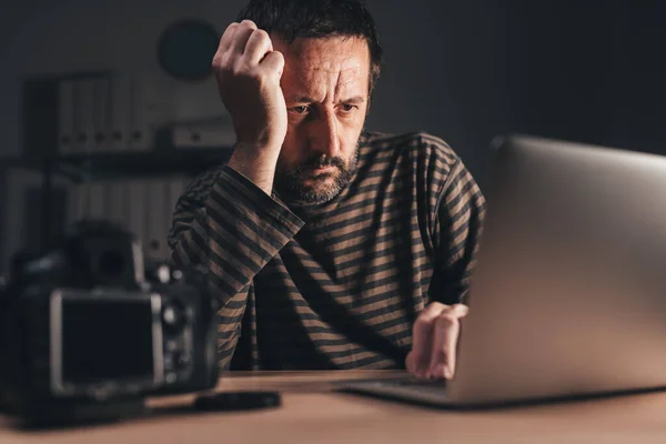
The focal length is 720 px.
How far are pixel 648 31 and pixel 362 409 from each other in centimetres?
215

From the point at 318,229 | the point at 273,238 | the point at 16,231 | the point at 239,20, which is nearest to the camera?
the point at 273,238

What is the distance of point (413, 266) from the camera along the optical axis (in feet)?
4.38

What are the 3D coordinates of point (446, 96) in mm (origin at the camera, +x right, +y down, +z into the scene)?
(389, -431, 2449)

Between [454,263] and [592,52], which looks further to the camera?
[592,52]

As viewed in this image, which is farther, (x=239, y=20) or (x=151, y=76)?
(x=151, y=76)

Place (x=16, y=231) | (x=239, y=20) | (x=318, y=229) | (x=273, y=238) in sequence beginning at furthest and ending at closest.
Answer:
1. (x=16, y=231)
2. (x=239, y=20)
3. (x=318, y=229)
4. (x=273, y=238)

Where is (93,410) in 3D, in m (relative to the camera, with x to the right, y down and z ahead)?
(-0.17, 0.14, 0.51)

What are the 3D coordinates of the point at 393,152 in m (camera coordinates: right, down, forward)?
(0.12, -0.14, 1.43)

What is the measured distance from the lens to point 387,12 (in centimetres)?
247

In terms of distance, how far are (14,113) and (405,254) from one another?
170 cm

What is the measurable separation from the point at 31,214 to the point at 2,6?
800 millimetres

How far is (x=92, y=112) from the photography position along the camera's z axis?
2.15 m

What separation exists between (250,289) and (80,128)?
1.12 m

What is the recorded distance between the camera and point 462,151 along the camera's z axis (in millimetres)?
2410

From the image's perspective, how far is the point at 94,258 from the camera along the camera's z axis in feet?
1.72

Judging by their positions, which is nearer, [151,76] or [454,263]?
[454,263]

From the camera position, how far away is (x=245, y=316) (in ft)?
4.38

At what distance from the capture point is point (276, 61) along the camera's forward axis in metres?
1.10

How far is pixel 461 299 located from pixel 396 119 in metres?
1.23

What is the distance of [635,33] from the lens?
2.36m

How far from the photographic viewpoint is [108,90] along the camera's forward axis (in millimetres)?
2148

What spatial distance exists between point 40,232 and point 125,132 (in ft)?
1.58
